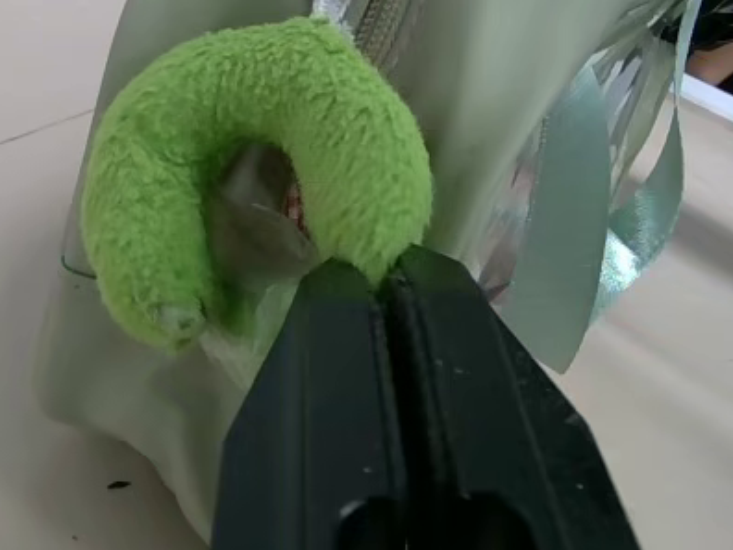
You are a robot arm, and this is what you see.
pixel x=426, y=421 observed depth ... 0.066 metres
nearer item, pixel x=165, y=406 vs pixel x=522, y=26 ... pixel x=522, y=26
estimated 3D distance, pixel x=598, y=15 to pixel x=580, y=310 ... 0.081 metres
